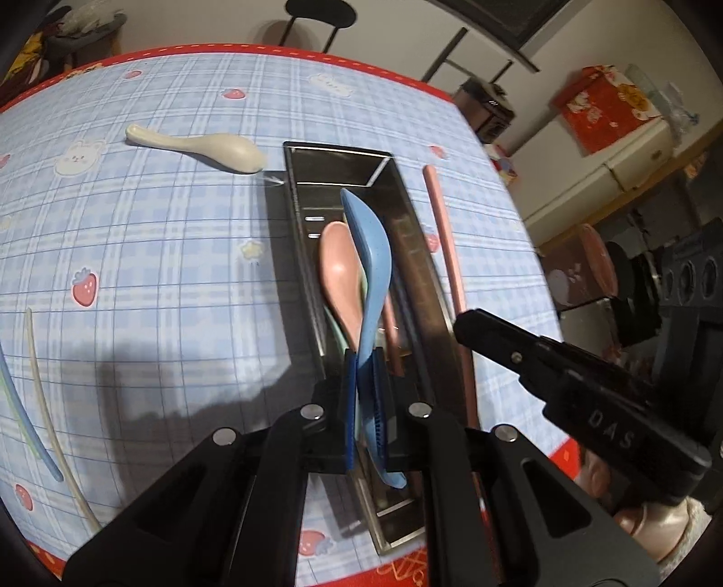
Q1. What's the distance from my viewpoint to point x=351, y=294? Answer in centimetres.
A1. 17.9 cm.

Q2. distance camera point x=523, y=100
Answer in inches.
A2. 45.4 in.

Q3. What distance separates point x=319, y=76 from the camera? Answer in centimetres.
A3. 30.2 cm.

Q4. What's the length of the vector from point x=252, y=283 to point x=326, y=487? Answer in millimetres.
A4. 145 mm.

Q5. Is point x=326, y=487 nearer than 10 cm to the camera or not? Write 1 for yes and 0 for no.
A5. 0

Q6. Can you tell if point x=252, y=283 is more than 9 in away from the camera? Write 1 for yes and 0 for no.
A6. 0

